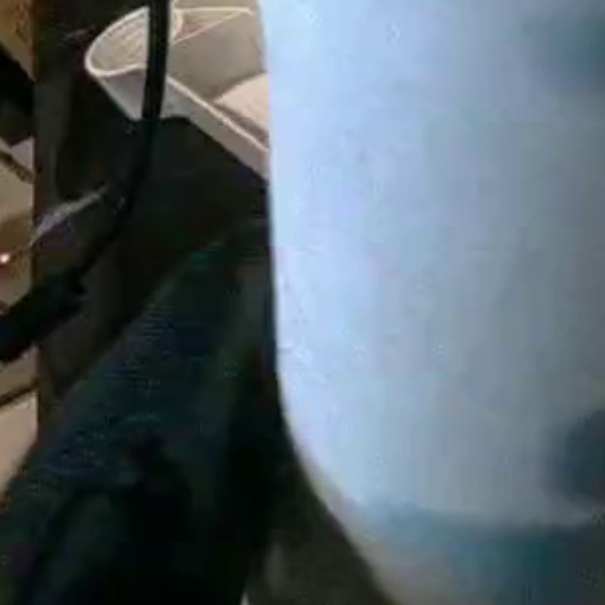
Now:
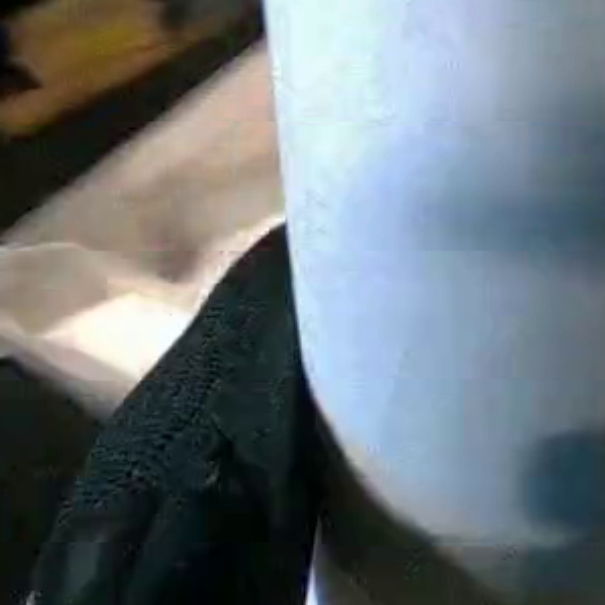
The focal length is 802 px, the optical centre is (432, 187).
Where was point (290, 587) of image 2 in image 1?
on the gripper
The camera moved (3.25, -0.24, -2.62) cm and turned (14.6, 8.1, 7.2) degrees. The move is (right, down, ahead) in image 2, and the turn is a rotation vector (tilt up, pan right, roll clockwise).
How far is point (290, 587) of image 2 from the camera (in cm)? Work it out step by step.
Match in image 1: it moves with the camera, so can't triangulate
Estimated depth ≈ 7.2 cm
